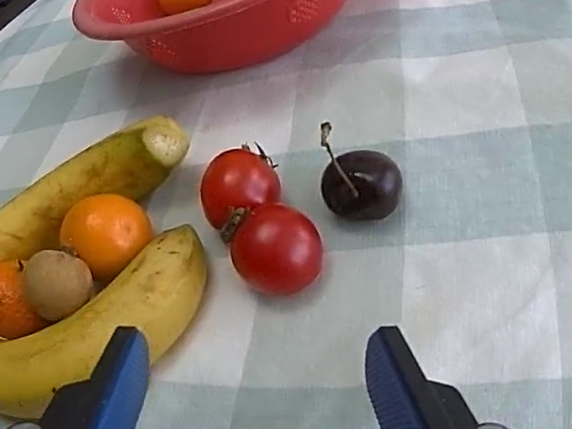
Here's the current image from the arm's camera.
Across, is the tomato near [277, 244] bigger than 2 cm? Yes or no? Yes
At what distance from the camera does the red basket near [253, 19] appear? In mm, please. 229
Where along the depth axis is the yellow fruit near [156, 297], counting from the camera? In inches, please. 6.8
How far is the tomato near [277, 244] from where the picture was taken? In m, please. 0.169
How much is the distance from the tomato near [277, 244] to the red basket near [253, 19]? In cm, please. 11.6
